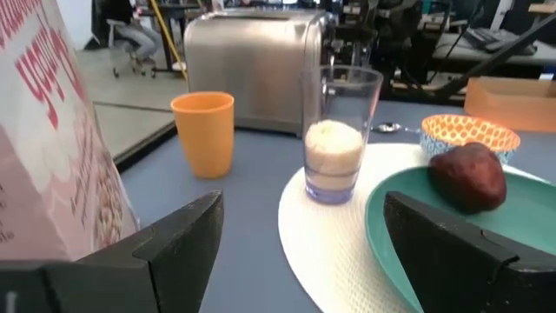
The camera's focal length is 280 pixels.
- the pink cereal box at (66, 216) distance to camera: 101 mm
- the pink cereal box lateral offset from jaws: 88 mm to the left
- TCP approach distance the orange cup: 251 mm
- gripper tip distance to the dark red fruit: 254 mm
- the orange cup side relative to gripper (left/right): Left
